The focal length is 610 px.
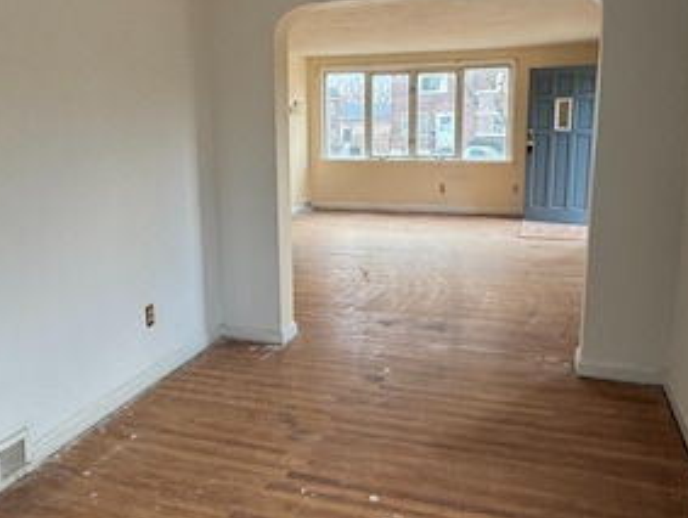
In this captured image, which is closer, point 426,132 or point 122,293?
point 122,293

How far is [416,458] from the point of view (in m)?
2.47

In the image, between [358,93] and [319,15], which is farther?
[358,93]

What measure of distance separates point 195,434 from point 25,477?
2.16 feet

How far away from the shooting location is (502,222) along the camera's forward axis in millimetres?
7502

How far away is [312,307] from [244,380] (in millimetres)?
1248

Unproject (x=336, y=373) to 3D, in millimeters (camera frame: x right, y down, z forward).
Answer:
(-47, 588, 3265)

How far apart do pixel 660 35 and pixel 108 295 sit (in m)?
2.74

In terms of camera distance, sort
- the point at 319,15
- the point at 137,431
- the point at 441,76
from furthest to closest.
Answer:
the point at 441,76 > the point at 319,15 > the point at 137,431

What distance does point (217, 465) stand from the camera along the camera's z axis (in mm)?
2424

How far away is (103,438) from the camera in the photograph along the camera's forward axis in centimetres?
263

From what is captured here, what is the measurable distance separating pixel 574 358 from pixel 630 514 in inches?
51.3

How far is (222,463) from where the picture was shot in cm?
244

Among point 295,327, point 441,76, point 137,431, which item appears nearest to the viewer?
point 137,431

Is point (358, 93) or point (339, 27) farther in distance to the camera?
point (358, 93)

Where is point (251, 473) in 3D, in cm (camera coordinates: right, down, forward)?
(-36, 80, 238)

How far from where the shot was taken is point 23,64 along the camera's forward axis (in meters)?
2.21

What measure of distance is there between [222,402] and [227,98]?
166cm

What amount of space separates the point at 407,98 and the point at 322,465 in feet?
21.0

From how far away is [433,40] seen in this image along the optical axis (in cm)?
664

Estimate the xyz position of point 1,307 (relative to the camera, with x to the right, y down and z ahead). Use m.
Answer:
(-1.25, 0.17, 2.21)

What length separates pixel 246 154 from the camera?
11.4ft

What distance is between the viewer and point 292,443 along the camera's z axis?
2584mm
